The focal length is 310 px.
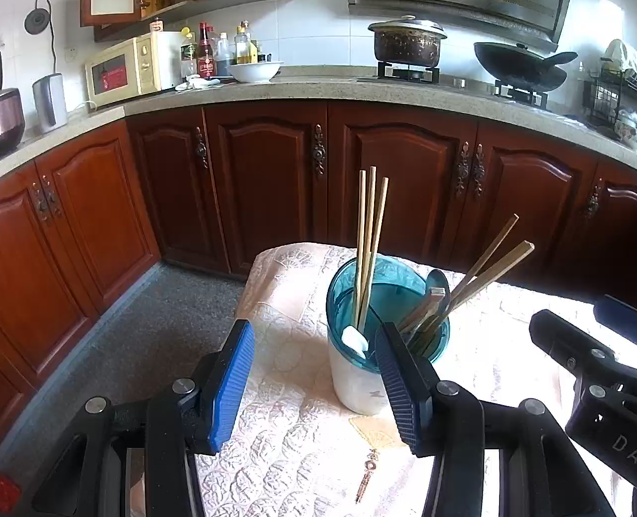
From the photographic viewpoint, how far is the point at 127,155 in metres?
0.99

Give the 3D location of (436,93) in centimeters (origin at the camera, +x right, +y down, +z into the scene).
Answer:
(28.8, -40.0, 62.8)

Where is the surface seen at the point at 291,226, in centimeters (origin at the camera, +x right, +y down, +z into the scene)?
(-8.9, -10.5, 100.8)

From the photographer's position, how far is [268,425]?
0.968 feet

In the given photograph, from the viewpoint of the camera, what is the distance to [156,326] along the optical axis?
1.08 metres

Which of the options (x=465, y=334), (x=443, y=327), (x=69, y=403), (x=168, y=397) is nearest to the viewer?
(x=168, y=397)

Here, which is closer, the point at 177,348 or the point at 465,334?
the point at 465,334

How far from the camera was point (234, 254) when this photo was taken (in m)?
1.16

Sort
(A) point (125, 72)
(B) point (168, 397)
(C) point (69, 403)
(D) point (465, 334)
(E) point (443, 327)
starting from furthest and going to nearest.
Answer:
(A) point (125, 72), (C) point (69, 403), (D) point (465, 334), (E) point (443, 327), (B) point (168, 397)

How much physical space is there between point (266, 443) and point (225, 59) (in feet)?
4.18

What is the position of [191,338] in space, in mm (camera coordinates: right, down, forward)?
(-471, 299, 1048)

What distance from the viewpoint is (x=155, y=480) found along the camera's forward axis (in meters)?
0.05

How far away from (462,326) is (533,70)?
80.4cm

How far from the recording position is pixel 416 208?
2.765 feet

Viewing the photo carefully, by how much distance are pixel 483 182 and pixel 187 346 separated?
1.10 metres

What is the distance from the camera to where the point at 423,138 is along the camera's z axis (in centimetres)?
72.6

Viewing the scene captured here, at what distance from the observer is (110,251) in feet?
3.33

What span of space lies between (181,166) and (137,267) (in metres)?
0.52

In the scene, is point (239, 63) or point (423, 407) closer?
point (423, 407)

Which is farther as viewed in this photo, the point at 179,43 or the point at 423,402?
the point at 179,43

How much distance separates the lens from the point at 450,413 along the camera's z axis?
69 mm

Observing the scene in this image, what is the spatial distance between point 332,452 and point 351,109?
2.464ft

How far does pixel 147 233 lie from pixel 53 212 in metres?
0.50
